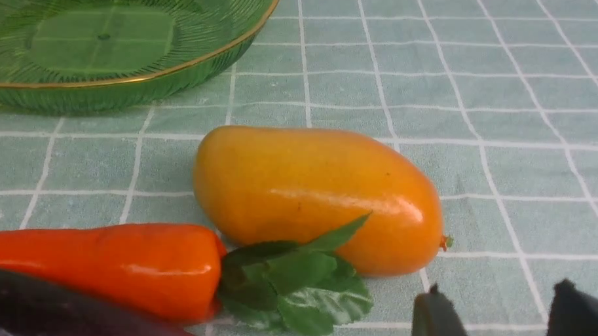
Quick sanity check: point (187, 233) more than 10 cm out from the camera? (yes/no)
Yes.
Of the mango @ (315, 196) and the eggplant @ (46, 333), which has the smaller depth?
Going with the eggplant.
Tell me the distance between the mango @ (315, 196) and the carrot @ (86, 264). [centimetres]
Estimated: 10 cm.
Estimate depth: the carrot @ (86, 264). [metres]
Depth: 0.23 m.
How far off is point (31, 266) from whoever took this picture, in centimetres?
Approximately 23 cm.
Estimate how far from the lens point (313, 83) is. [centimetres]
Maybe 40 cm.
